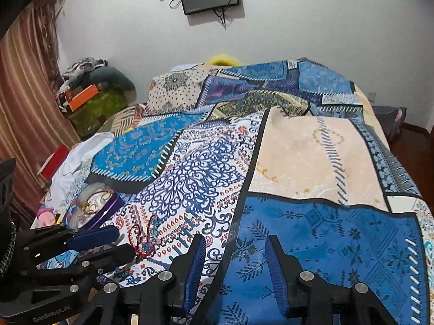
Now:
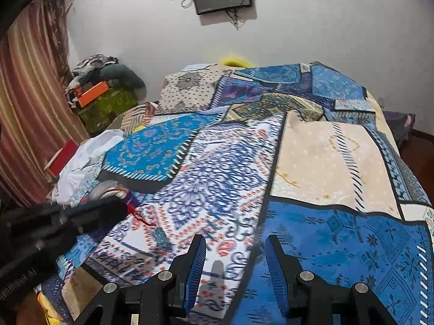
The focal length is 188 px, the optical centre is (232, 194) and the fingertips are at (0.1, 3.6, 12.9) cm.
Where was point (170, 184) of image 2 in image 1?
[152, 183]
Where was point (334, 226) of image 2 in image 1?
[313, 220]
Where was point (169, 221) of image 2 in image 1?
[149, 219]
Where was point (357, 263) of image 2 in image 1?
[338, 258]
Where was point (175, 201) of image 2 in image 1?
[155, 200]
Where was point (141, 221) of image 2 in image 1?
[124, 221]
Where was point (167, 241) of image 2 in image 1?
[147, 239]
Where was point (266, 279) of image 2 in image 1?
[241, 275]
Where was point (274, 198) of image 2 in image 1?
[252, 193]
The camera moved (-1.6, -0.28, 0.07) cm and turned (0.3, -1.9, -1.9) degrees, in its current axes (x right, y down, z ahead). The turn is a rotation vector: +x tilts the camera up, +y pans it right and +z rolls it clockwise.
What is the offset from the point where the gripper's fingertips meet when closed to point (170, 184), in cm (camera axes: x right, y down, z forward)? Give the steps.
Match in image 1: (152, 183)
Lens distortion: too large to triangulate
Estimated depth ≈ 21.1 cm
Right of the camera ≈ -7.3 cm
Down from the camera ≈ -1.2 cm
Offset = (right, down, depth) − fingertips = (-7.3, -1.2, 21.1) − (0.1, 3.6, 12.9) = (-7.4, -4.8, 8.2) cm
Between the fingers? no
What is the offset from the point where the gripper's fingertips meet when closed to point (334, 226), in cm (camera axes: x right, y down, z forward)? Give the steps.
Match in image 1: (313, 220)
Lens distortion: too large to triangulate
Estimated depth ≈ 14.9 cm
Right of the camera ≈ 9.1 cm
Down from the camera ≈ 2.9 cm
Offset = (right, down, depth) − fingertips = (9.1, 2.9, 14.9) − (0.1, 3.6, 12.9) = (9.0, -0.7, 2.0) cm
Between the fingers? no
